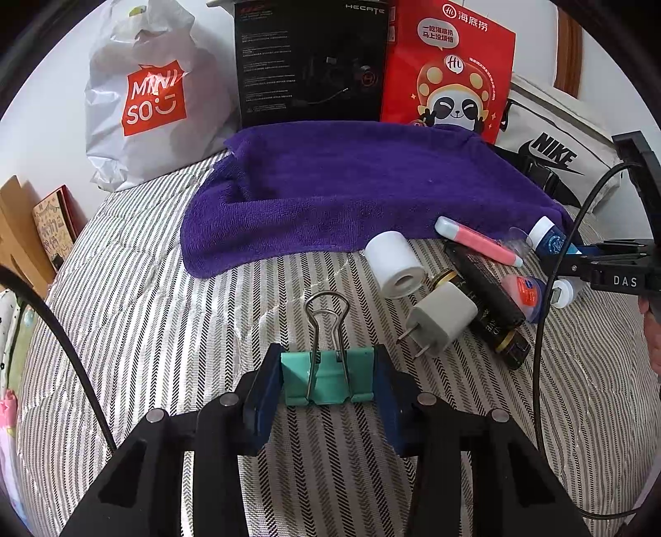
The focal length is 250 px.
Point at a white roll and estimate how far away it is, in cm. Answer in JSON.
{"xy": [395, 264], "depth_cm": 13.5}
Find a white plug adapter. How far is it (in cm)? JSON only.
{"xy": [439, 320], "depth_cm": 11.1}
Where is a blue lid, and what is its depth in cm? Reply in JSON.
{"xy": [524, 291], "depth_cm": 13.1}
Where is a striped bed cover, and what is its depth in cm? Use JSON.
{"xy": [165, 330], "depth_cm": 13.3}
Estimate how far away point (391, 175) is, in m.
0.244
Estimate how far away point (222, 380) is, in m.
0.116
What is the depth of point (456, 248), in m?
0.163
